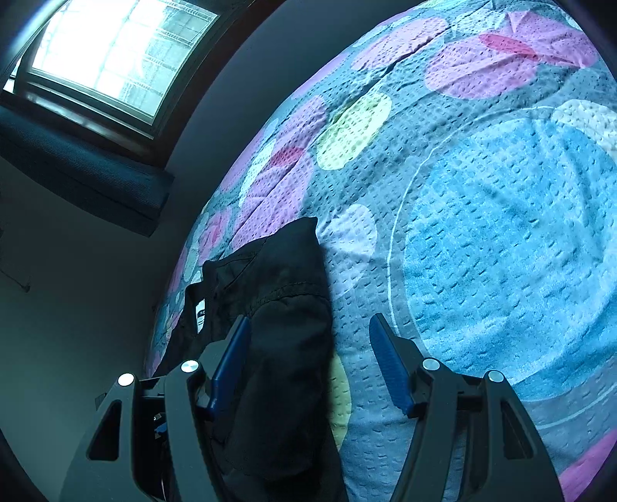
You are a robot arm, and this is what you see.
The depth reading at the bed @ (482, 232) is 9.4 centimeters.
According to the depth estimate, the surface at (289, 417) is 11.2 centimeters from the camera.
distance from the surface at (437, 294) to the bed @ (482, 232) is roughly 3.9 centimeters
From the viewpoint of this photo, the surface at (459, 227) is 10.5 centimeters away.
